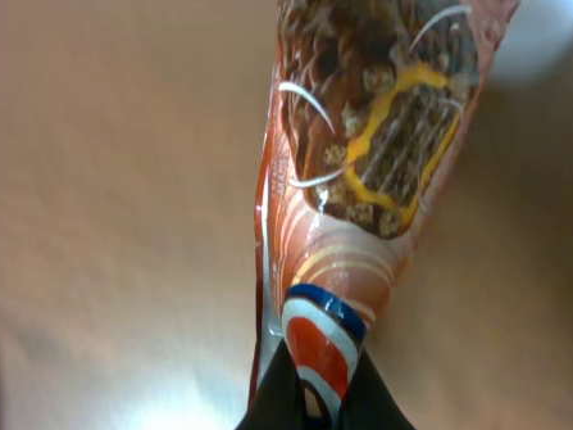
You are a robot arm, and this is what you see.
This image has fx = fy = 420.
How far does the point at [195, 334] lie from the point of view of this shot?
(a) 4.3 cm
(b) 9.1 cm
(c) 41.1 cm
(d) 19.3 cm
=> (d)
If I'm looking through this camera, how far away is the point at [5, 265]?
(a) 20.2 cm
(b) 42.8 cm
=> (a)
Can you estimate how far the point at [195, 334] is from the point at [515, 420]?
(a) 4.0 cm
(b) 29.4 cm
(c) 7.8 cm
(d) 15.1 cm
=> (d)
